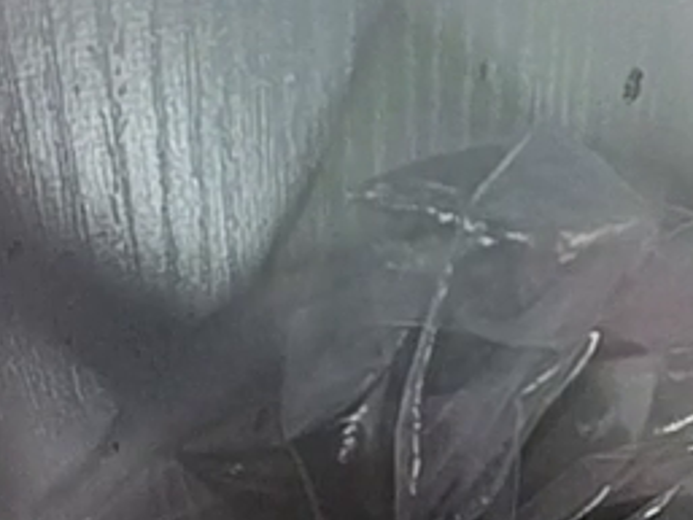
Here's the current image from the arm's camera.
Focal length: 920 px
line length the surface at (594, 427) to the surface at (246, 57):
6.7 cm
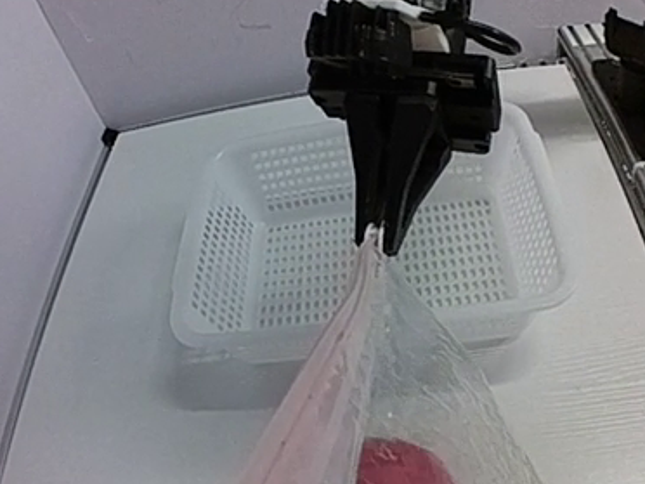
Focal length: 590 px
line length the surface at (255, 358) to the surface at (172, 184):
33.8 cm
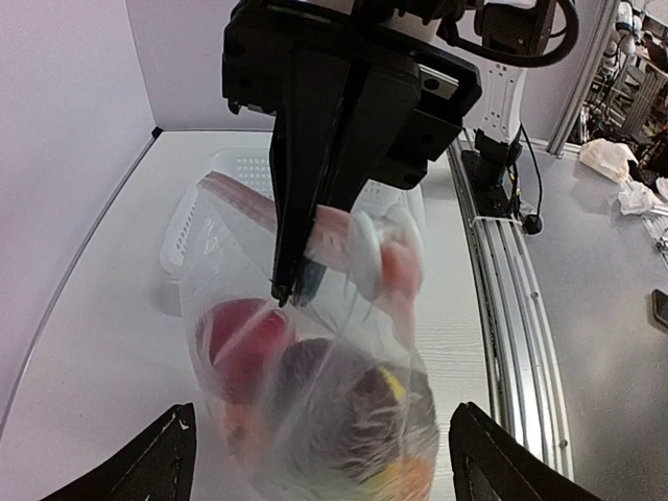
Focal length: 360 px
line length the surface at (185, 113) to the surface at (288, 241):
86.9 cm
